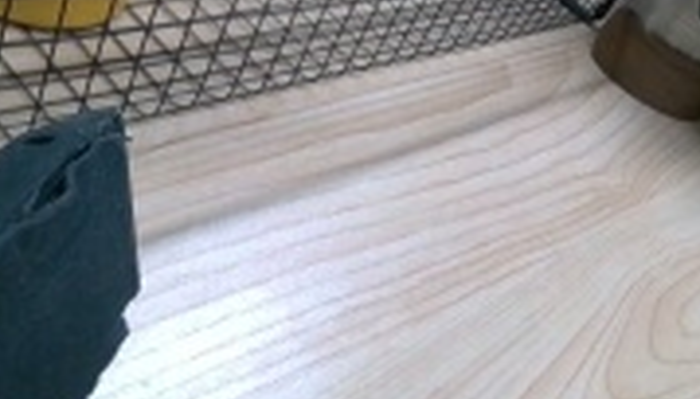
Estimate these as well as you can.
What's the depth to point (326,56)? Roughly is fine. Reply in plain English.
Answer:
I'd estimate 0.31 m.
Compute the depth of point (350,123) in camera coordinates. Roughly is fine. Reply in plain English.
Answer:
About 0.28 m from the camera.
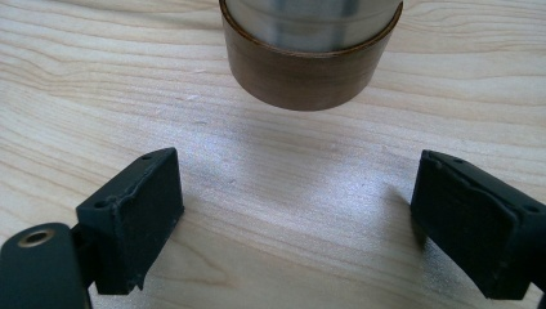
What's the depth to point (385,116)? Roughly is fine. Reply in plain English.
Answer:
I'd estimate 0.12 m.
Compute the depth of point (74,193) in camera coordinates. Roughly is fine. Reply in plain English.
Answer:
About 0.10 m from the camera.
